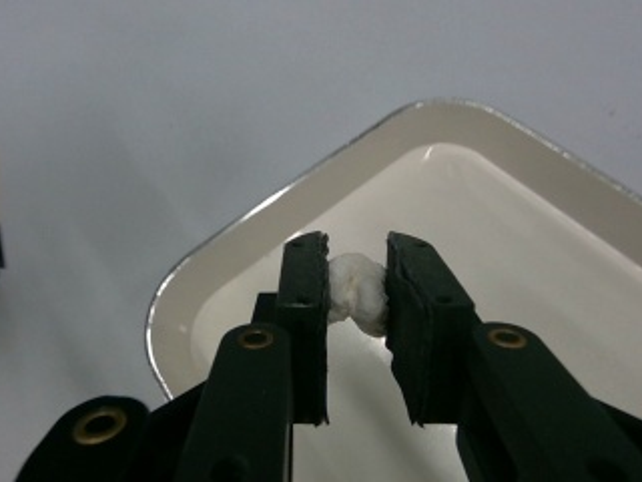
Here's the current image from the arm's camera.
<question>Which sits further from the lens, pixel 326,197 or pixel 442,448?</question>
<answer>pixel 326,197</answer>
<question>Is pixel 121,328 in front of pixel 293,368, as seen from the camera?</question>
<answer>no</answer>
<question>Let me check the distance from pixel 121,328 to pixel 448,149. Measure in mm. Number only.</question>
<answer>144</answer>
